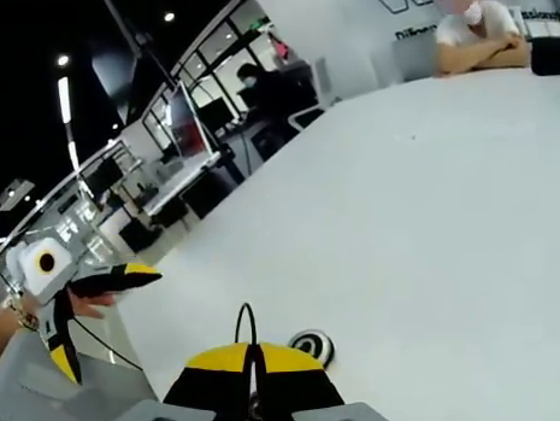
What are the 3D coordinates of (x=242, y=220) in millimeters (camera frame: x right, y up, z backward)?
(-77, -20, -523)

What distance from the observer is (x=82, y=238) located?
383.1 centimetres

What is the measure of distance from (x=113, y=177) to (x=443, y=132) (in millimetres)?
3562

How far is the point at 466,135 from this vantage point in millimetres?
354

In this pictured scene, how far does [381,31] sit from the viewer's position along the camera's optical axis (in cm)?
180.5

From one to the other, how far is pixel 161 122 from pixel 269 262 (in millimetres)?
5341

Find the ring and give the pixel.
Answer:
(243, 325)

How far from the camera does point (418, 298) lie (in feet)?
0.64

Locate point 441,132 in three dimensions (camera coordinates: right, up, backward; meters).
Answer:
(0.318, 0.152, -0.410)

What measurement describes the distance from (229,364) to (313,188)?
16.69 inches

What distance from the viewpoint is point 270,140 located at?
2.12 meters

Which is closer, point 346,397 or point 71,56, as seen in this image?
point 346,397

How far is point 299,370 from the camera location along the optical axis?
0.248 ft

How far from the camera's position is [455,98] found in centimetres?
51.0

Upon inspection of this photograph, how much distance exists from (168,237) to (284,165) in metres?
3.06

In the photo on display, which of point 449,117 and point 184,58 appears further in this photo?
point 184,58

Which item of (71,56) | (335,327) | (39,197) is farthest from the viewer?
(39,197)

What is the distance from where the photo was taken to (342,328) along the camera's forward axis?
0.21m
